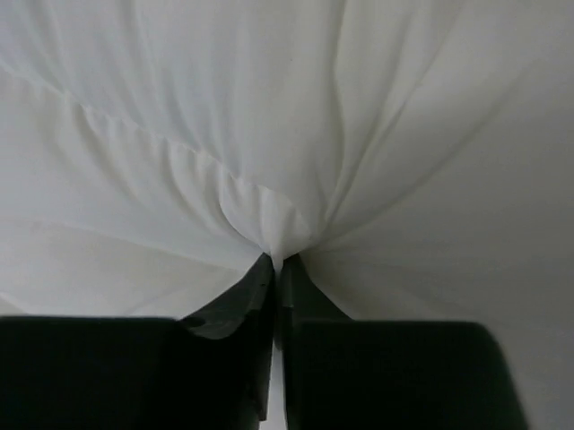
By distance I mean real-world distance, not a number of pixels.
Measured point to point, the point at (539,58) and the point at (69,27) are 18.1 centimeters apart.
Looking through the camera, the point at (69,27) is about 15.0 centimeters away.
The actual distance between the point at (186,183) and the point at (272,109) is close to 5.3 centimeters.
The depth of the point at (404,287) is 15.0 centimeters.
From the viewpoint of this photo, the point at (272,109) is 13.4 centimeters away.
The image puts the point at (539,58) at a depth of 11.3 centimeters.
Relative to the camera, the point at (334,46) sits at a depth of 12.1 centimeters.
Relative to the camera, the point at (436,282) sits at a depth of 14.6 centimeters.
